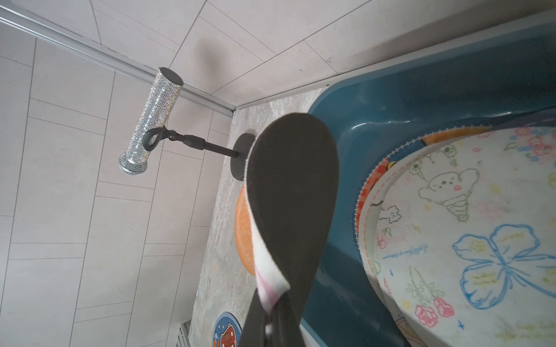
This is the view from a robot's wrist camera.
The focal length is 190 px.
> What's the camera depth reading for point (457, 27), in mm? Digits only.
193
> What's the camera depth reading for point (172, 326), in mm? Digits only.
710
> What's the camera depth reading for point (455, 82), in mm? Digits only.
156
